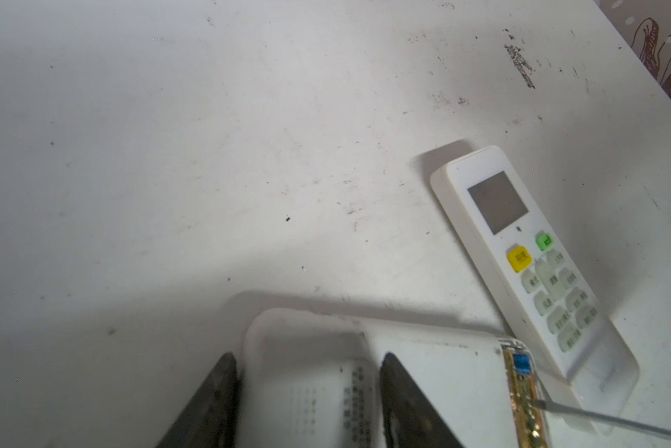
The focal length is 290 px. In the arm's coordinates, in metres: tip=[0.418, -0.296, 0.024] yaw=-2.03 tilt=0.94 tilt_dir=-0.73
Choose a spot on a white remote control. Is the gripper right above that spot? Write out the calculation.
White remote control: pixel (543, 295)
Where the gripper would land: (305, 368)
Offset right in the picture ≈ 0.122 m
Offset up in the picture ≈ 0.026 m
Picture right, in the arm's axes = (cos(yaw), sin(yaw)) = (cos(-2.03), sin(-2.03)) = (-0.443, -0.896)
Picture up, in the arm's axes = (-sin(yaw), cos(yaw)) = (0.896, -0.443)
Move = offset right × picture right + offset up × picture up = 0.122 × (-0.443, -0.896) + 0.026 × (0.896, -0.443) = (-0.031, -0.121) m
New position = tip + move = (0.418, -0.296) + (-0.031, -0.121) = (0.387, -0.417) m
Length of the move = √((-0.031)² + (-0.121)²) = 0.125 m
Lined up (within 0.02 m)? 0.125 ≥ 0.02, so no
